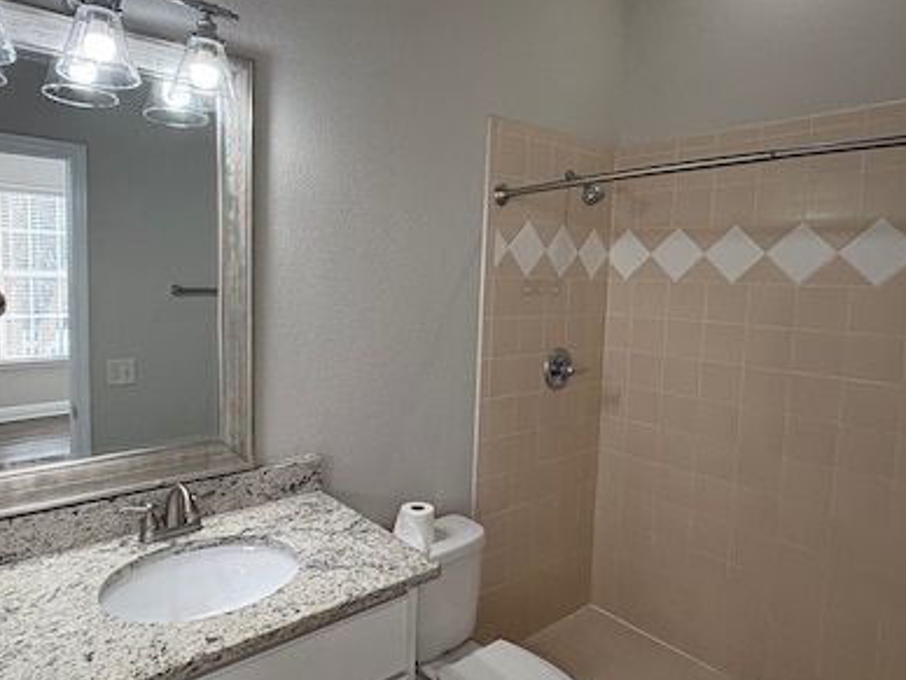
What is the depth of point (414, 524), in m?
1.484
